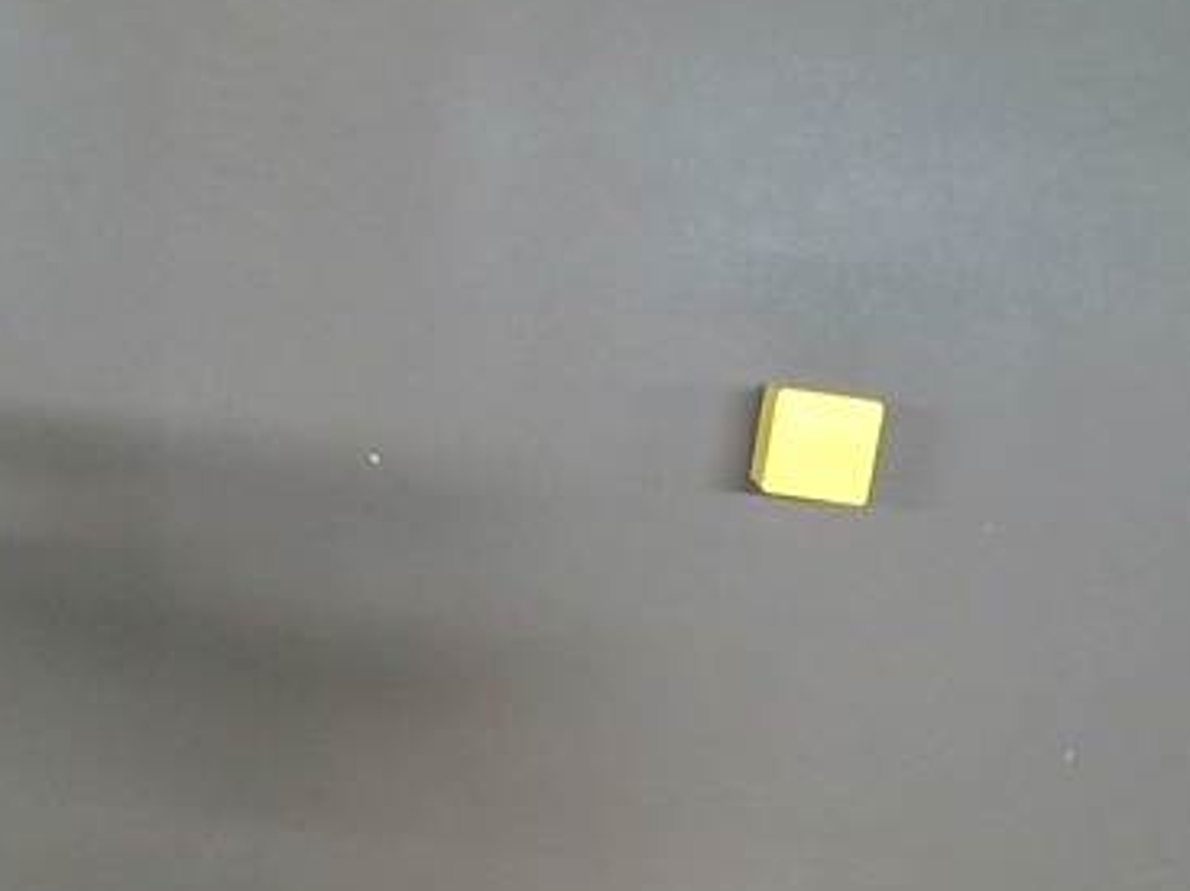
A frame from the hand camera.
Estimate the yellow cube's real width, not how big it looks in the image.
About 57 millimeters, judging by the image.
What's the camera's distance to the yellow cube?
The yellow cube sits about 585 millimeters away.
